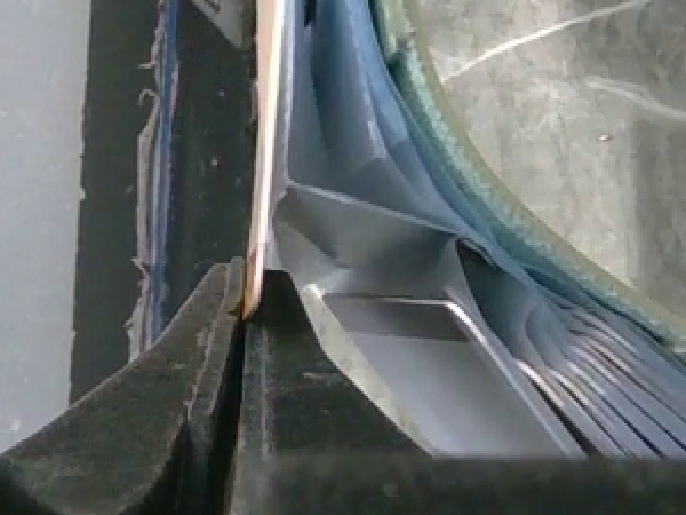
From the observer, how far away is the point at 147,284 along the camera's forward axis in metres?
0.364

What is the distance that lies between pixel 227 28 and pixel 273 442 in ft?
0.321

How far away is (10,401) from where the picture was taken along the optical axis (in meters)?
0.428

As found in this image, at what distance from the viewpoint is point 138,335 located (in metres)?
0.366

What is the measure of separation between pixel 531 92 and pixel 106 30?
20.9 cm

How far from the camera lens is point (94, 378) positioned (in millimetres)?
383

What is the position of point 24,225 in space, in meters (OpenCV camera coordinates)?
(-0.142, -0.014, 0.434)

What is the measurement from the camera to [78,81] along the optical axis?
1.353 ft

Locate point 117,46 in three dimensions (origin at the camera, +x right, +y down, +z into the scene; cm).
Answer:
(-9.2, -8.6, 39.5)

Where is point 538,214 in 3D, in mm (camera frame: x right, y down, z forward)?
(50, -12, 259)

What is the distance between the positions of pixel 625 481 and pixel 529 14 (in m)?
0.247

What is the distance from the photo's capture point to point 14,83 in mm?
453

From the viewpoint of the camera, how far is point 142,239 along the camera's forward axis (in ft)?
1.202

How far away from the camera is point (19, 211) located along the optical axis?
43.8 centimetres

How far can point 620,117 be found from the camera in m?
0.246
